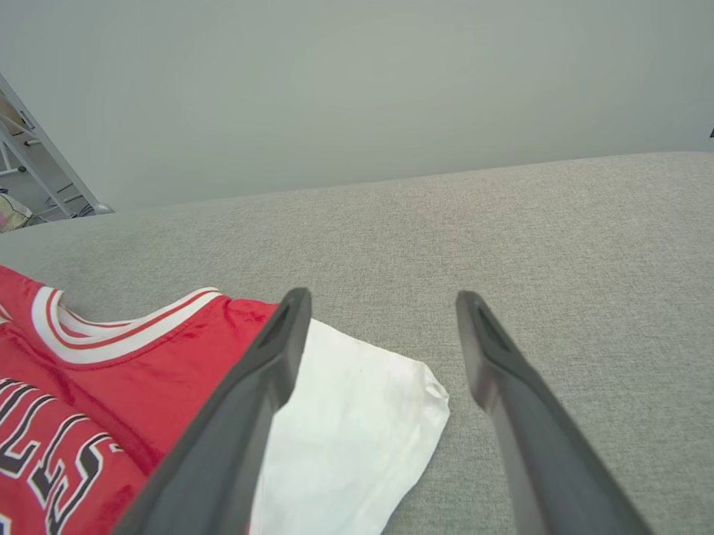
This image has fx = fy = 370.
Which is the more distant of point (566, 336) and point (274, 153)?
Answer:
point (274, 153)
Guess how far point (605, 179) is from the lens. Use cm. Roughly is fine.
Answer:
34 centimeters
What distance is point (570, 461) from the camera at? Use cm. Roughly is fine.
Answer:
6 centimeters
